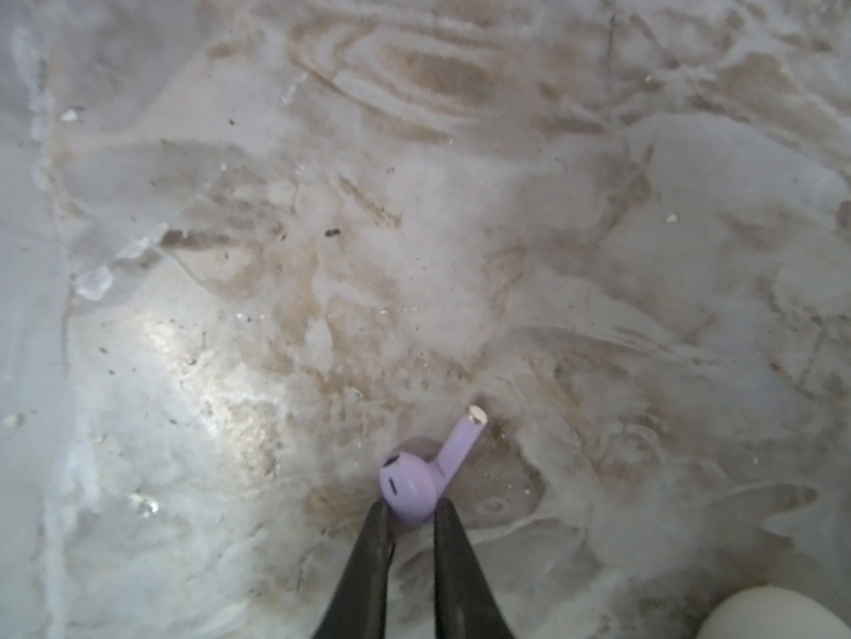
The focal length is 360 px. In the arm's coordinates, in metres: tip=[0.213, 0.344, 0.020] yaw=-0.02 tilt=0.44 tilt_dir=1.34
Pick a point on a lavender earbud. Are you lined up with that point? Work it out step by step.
Lavender earbud: at (415, 482)
Where the gripper would land: (408, 521)
Error right in the image: about 0.002 m
Error up in the image: about 0.010 m
Image right, in the arm's axes = (cos(yaw), sin(yaw)) = (cos(-0.02), sin(-0.02)) = (1.000, -0.020)
Image up, in the arm's axes = (-sin(yaw), cos(yaw)) = (0.020, 1.000)
Move = error right * image right + error up * image up = 0.002 * (1.000, -0.020) + 0.010 * (0.020, 1.000) = (0.002, 0.010) m
Target = tip + move = (0.213, 0.344) + (0.002, 0.010) = (0.215, 0.354) m
Distance to move = sqrt(0.002^2 + 0.010^2) = 0.010 m
Lined up (within 0.02 m)? 0.010 < 0.02, so yes
